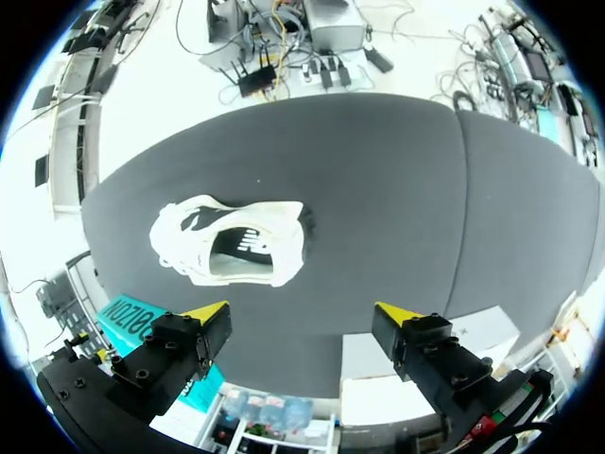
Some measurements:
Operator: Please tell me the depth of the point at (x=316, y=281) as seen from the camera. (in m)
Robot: 0.310 meters
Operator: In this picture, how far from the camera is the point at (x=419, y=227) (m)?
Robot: 0.256 meters
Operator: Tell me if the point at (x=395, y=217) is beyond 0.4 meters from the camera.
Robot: No
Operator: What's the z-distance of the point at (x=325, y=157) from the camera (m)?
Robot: 0.252 meters
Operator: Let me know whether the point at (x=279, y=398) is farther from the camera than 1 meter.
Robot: Yes
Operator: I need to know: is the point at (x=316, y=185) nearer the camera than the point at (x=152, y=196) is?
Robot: Yes
